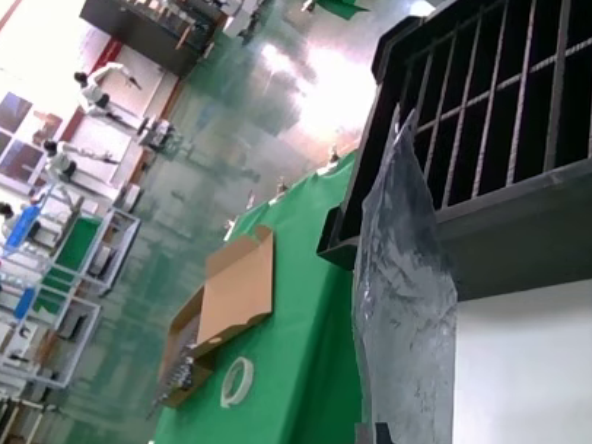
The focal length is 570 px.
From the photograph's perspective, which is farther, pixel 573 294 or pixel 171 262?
pixel 171 262

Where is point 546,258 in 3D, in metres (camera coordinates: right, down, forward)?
(0.218, 0.032, 0.480)

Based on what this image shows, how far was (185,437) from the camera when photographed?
3.799 feet

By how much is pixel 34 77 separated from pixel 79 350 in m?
3.43

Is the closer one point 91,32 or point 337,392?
point 337,392

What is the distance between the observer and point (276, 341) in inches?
40.20

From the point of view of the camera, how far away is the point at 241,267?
1.25m

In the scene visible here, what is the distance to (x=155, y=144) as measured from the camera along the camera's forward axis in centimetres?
744.2

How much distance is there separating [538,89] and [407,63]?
0.24 m

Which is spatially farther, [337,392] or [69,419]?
[69,419]

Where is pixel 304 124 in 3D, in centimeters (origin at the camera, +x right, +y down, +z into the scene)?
(5.7, -62.3, 368.9)

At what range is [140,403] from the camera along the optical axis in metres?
4.12

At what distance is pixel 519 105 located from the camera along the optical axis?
49.1 cm

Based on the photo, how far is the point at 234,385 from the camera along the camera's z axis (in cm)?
107.1

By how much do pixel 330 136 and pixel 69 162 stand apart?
188.86 inches

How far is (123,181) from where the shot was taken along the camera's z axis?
7.35 metres

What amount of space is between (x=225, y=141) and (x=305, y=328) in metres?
4.37

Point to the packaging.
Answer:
(406, 278)
